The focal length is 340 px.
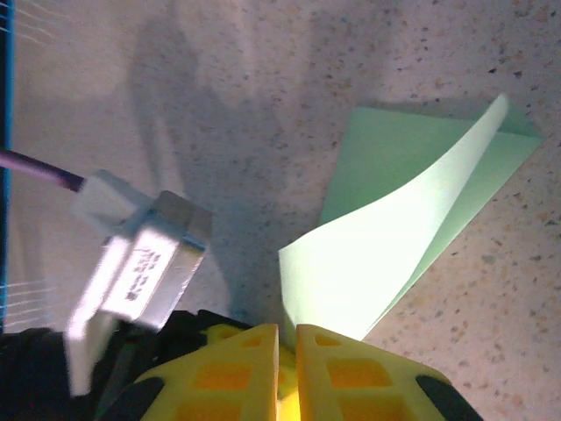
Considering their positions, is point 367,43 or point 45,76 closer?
point 367,43

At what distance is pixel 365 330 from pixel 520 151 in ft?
0.322

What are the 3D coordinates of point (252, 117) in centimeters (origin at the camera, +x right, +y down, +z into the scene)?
(-1.8, -5.8, 20.6)

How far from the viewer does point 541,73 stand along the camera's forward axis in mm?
119

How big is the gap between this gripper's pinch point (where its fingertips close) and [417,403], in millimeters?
43

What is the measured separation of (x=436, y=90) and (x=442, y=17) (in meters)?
0.029

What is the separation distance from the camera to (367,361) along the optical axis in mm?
71

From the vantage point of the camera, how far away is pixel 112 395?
0.121 m

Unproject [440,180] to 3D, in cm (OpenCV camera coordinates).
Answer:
(6.4, -1.4, 13.8)

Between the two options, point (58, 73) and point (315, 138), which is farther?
point (58, 73)

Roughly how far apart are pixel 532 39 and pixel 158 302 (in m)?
0.162

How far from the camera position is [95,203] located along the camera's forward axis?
133 millimetres

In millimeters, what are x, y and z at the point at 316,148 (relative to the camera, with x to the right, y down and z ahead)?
(18, -34, 177)

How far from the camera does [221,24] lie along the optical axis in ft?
0.727

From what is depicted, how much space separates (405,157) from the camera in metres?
0.149

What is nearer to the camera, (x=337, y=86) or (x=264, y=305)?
(x=337, y=86)

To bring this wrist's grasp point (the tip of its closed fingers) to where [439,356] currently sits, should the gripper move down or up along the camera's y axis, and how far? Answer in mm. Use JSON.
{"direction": "down", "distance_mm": 24}

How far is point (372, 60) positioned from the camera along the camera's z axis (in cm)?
15.8

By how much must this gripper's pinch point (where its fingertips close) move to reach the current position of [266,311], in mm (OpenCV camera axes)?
(-11, 22, 108)

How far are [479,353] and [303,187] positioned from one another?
0.107 m

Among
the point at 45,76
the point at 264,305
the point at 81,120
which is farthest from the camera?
the point at 45,76

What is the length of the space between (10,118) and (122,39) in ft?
1.165

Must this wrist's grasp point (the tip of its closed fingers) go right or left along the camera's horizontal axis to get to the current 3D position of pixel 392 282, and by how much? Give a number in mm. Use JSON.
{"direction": "right", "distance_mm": 48}

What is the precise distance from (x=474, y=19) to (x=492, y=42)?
0.012 m

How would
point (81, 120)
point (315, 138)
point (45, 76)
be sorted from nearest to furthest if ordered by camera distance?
point (315, 138)
point (81, 120)
point (45, 76)

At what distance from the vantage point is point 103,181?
134 millimetres

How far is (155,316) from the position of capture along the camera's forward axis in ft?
0.404
